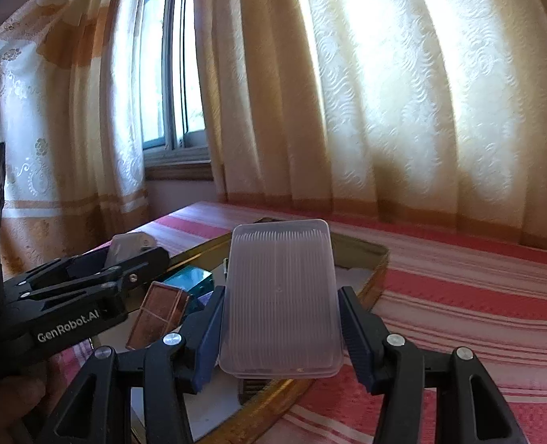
Distance from camera: which is greater, the point at (x=282, y=130) or the point at (x=408, y=328)?
Answer: the point at (x=282, y=130)
What's the depth of the point at (x=197, y=345) in this frame?
Answer: 7.0 cm
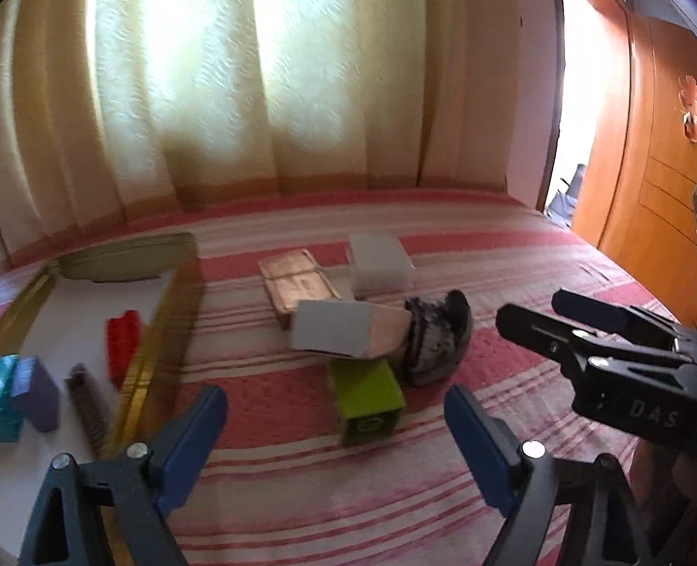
Distance from camera: which is greater, the point at (x=465, y=265) or the point at (x=468, y=340)?
Answer: the point at (x=465, y=265)
What's the depth of the point at (x=547, y=110) in this frame?
Answer: 60.5 cm
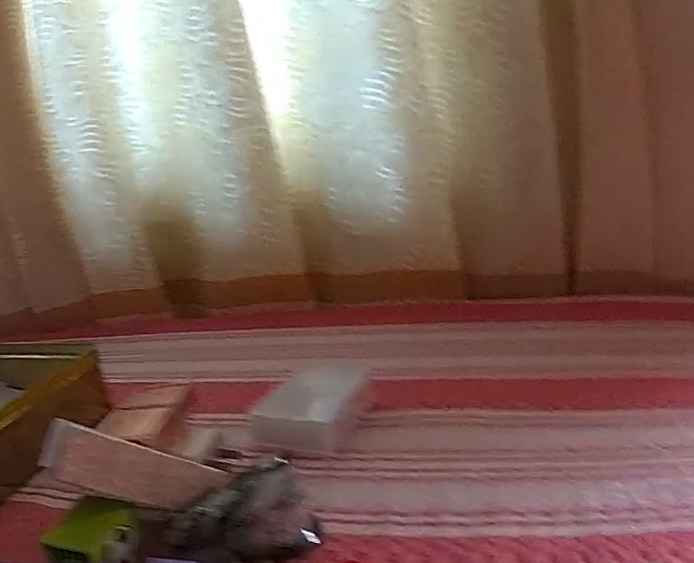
Distance from camera: which is greater, the point at (x=90, y=273) or the point at (x=513, y=140)?
Answer: the point at (x=90, y=273)
What's the depth of the point at (x=668, y=328) in this frame?
Answer: 45.9 cm
